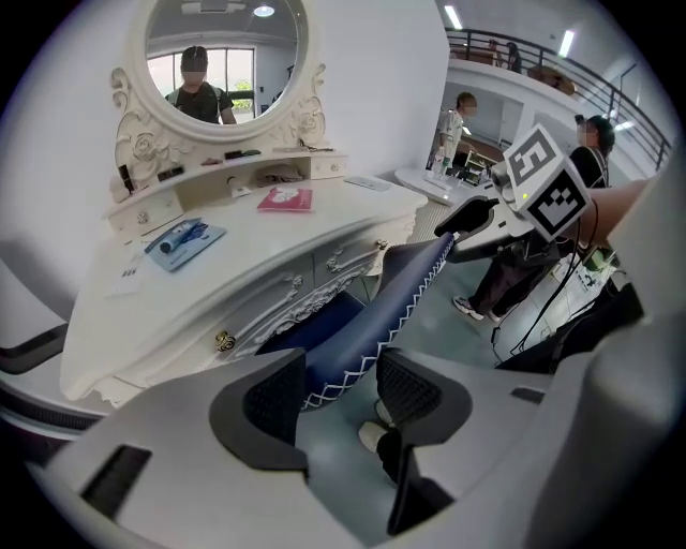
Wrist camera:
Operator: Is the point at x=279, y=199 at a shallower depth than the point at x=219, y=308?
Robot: no
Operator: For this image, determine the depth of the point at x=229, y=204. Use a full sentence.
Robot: In camera coordinates, the point at x=229, y=204 has a depth of 31.3 cm.
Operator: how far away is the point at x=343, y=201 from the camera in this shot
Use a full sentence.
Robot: The distance between the camera and the point at x=343, y=201 comes out to 37.4 cm.
